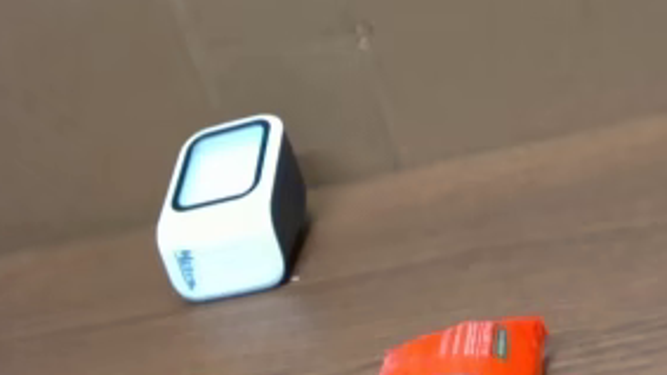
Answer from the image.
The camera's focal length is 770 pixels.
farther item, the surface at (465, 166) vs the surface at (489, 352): the surface at (465, 166)
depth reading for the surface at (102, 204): 76.9 centimetres
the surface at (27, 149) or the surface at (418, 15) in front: the surface at (418, 15)
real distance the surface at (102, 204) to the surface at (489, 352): 52.5 centimetres
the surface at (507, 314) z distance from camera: 42.4 centimetres
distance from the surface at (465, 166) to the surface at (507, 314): 21.7 centimetres
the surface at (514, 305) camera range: 43.1 centimetres
